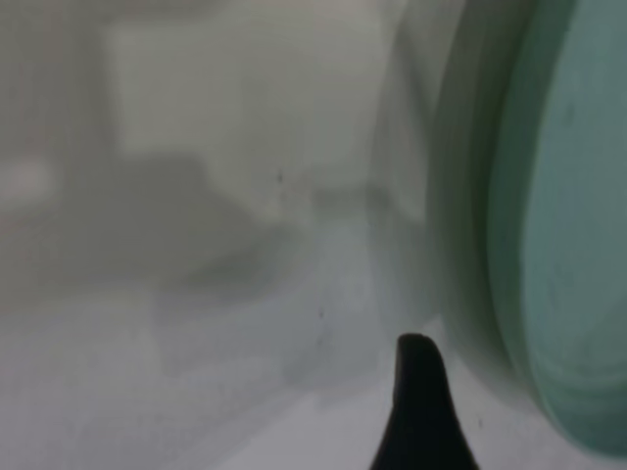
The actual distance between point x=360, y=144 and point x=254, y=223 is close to 33 mm.
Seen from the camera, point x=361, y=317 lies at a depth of 164 mm.
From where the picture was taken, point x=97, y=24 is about 111 mm away.
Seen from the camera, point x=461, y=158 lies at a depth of 165 mm.
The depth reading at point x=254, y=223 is 139 mm.
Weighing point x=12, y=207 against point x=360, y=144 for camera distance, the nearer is point x=12, y=207.
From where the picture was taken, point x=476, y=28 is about 154 mm away.
